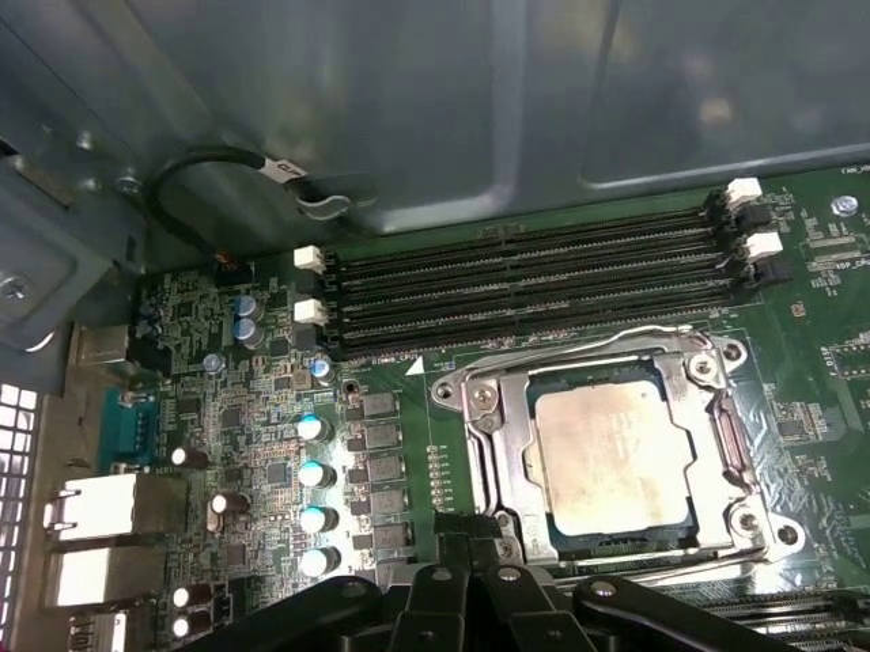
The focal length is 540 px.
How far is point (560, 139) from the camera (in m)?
0.169
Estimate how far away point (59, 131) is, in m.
0.138
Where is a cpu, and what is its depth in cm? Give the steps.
Location: (611, 455)
Opposite edges: (528, 468), (691, 448)
Size in pixels = sqrt((691 - 528)^2 + (468 - 448)^2) = 164 px
Physical size ≈ 5.0 cm
Distance = focal length * physical size / size in pixels = 540 * 5.0 / 164 = 16.5 cm
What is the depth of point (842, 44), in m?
0.143
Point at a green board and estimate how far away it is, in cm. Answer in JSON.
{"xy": [246, 409], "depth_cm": 19.0}
